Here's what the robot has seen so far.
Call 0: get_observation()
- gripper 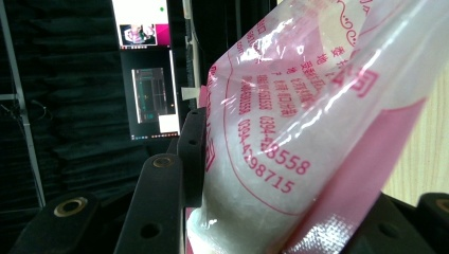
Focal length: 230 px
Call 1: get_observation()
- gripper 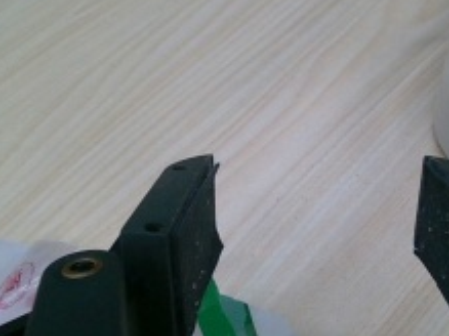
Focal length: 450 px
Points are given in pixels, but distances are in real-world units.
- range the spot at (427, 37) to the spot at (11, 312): 0.2 m
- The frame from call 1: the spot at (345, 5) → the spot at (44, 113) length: 0.2 m
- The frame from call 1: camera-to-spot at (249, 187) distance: 0.2 m
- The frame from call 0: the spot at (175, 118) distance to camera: 1.9 m
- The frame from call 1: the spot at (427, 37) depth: 0.2 m
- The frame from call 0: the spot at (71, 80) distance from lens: 2.2 m
